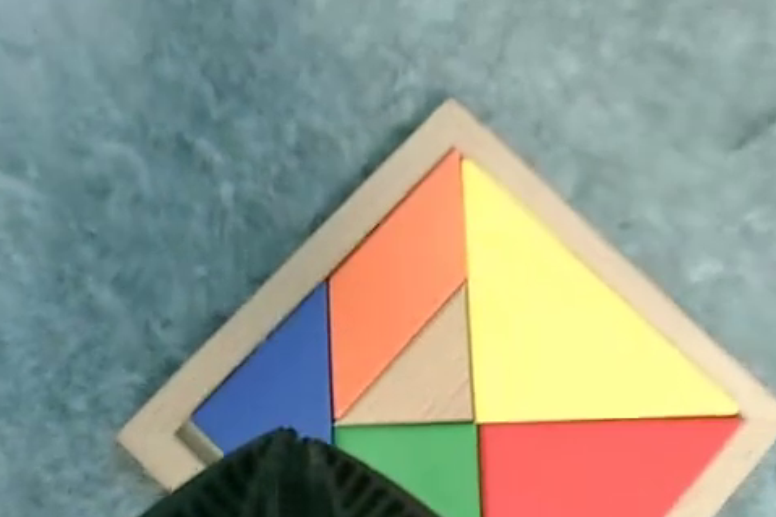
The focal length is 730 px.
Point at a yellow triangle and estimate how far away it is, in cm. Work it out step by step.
Position in the image: (562, 350)
Edge pixels: (476, 420), (603, 283)
Span in the image = √((603 - 476)² + (420 - 283)²) = 187 px
Actual span ≈ 4.9 cm
Distance = focal length × actual span / span in the image = 730 × 4.9 / 187 = 19.1 cm
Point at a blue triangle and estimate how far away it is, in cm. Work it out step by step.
Position in the image: (279, 388)
Edge pixels: (256, 350), (331, 426)
Span in the image = √((331 - 256)² + (426 - 350)²) = 107 px
Actual span ≈ 2.6 cm
Distance = focal length × actual span / span in the image = 730 × 2.6 / 107 = 17.7 cm
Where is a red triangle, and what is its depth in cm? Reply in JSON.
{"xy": [577, 493], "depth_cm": 17.8}
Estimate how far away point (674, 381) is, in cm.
18.5
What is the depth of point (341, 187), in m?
0.20
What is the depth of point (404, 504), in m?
0.10
